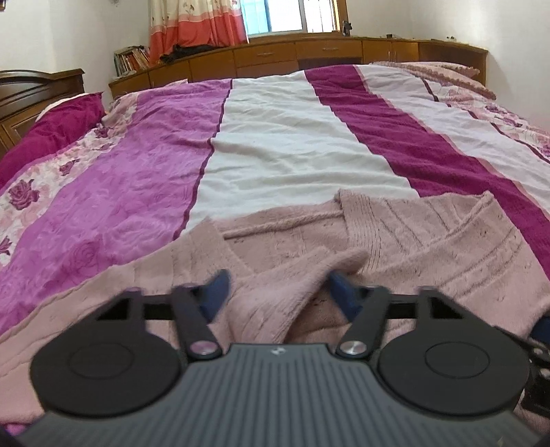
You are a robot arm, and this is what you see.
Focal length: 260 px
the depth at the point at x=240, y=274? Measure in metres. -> Estimated at 0.221 metres.
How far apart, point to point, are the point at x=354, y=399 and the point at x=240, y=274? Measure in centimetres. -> Approximately 18.8 centimetres.
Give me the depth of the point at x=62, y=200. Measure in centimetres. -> Estimated at 42.4 centimetres.
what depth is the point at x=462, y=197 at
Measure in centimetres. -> 24.5 centimetres, roughly.
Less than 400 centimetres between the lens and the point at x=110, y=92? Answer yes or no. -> yes
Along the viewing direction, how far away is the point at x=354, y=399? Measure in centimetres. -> About 4.1 centimetres.
